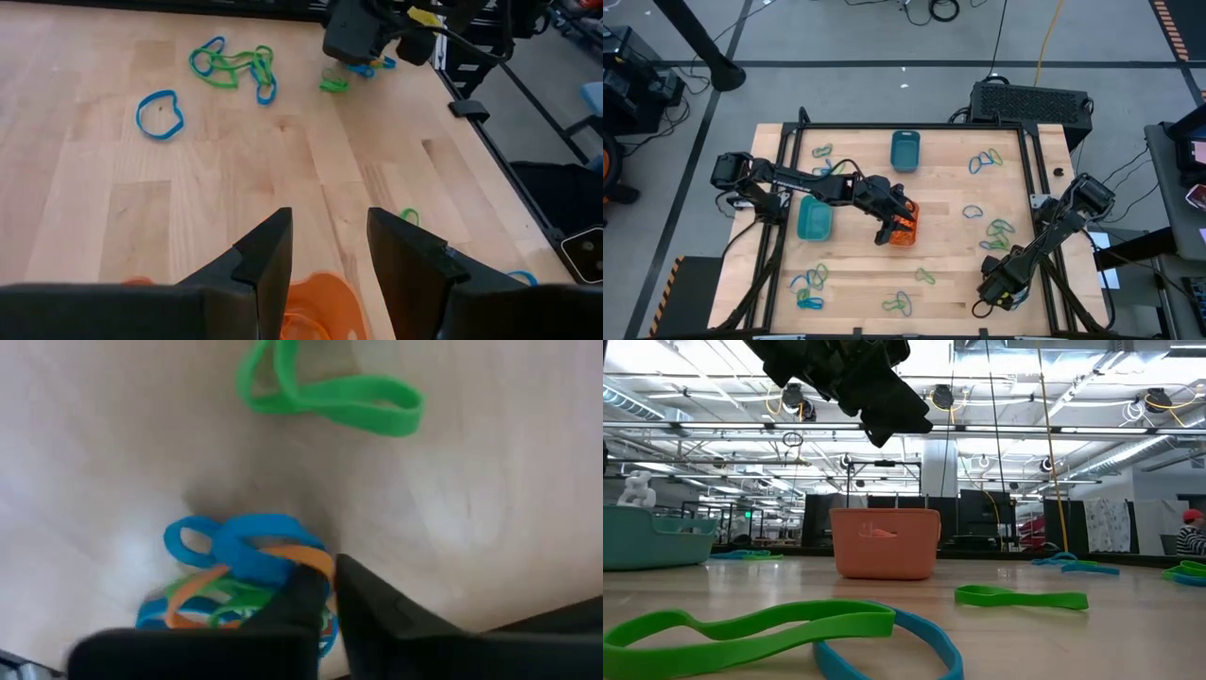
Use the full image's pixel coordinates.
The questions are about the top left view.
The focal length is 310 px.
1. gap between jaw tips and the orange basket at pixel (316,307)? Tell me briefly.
Looks like 13.3 cm.
